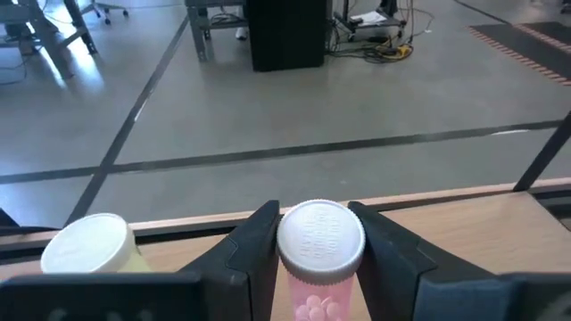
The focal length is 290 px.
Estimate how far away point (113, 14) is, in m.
3.720
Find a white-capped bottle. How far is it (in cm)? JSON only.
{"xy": [89, 245], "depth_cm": 9.8}
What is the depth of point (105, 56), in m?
2.726
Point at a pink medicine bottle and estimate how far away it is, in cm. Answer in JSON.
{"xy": [318, 259], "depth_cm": 7.9}
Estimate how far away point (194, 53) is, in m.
2.701
